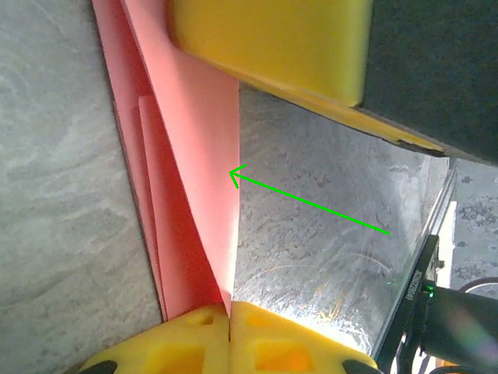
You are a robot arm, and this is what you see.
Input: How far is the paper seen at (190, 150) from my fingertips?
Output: Around 1.8 in to the paper seen at (190, 150).
